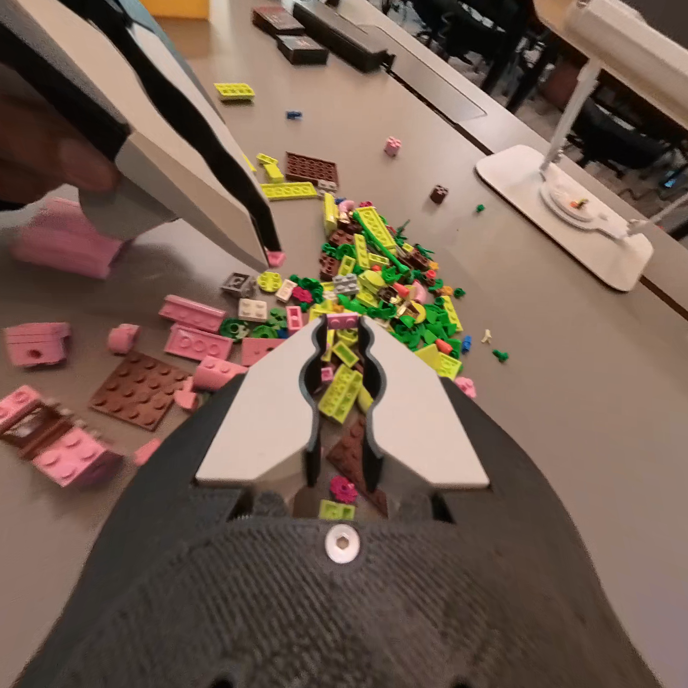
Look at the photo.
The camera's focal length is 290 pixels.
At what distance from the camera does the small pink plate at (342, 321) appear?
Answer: Roughly 14.2 cm
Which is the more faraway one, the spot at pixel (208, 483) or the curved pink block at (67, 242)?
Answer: The curved pink block at (67, 242)
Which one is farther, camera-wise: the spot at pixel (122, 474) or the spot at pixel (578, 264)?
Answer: The spot at pixel (578, 264)
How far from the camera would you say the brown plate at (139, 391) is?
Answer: Roughly 14.2 cm
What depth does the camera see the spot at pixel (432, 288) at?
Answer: Roughly 23.2 cm
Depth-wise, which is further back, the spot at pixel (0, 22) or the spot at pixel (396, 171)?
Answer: The spot at pixel (396, 171)
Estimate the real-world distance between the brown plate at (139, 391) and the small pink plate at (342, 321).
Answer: Roughly 10.6 cm
